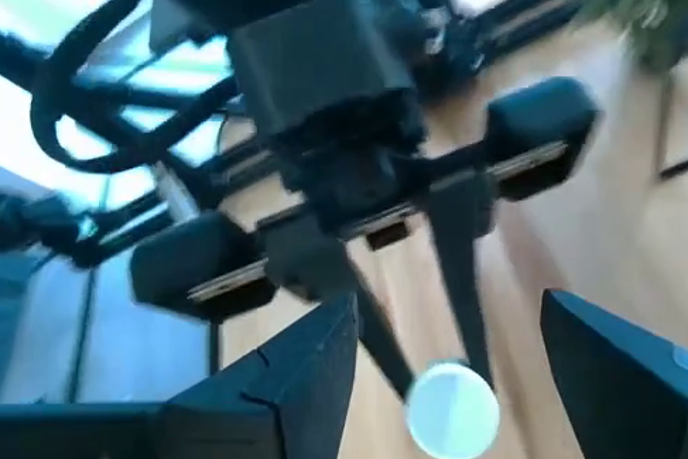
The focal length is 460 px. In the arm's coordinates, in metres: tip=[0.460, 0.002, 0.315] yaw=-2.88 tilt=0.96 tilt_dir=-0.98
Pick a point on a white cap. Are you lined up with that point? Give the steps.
White cap: at (440, 431)
Where the gripper would land if lowered vertically: (597, 436)
Offset right in the picture ≈ -0.019 m
Offset up in the picture ≈ -0.024 m
Picture right, in the arm's axes = (cos(yaw), sin(yaw)) = (cos(-2.88), sin(-2.88)) = (-0.966, -0.259)
Picture up, in the arm's axes = (-sin(yaw), cos(yaw)) = (0.259, -0.966)
Move = offset right × picture right + offset up × picture up = -0.019 × (-0.966, -0.259) + (-0.024) × (0.259, -0.966) = (0.012, 0.028) m
New position = tip + move = (0.460, 0.002) + (0.012, 0.028) = (0.472, 0.030) m
Distance to move = √(0.012² + 0.028²) = 0.030 m
Lined up (within 0.02 m)? 0.030 ≥ 0.02, so no
